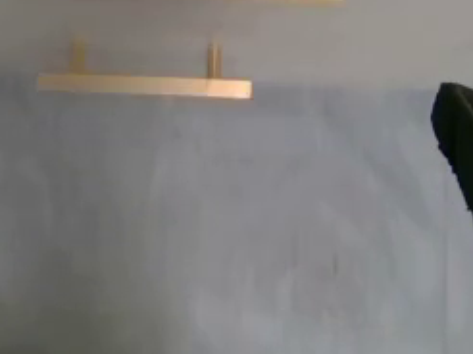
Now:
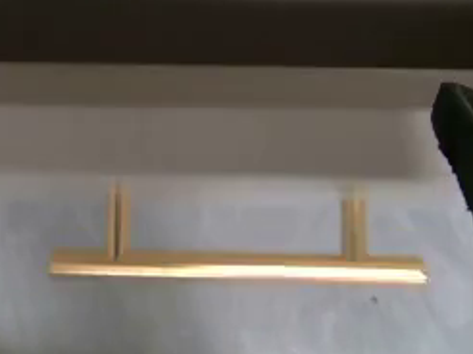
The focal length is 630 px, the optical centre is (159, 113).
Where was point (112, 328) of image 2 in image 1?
[56, 284]
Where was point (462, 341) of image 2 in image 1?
[426, 311]
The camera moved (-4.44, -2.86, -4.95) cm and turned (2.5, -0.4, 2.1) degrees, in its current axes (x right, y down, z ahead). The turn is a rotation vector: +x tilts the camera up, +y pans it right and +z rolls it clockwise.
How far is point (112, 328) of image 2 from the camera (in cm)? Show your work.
Same point in image 1: (56, 284)
Lens distortion: small
With the camera's turn undone = (56, 284) rotated by (-2.5, 0.4, -2.1) degrees = (66, 317)
Shift in x = 66 - 112 = -46 px
Pixels from centre = 66 - 159 = -93 px
Depth = (focal length * move right - pixels from centre * move ahead) / shift = (630 * (-4.44) - (-93) * (-4.95)) / (-46) = (-2797.2 - 460.35) / (-46) = -3257.55 / (-46) = 70.8 cm
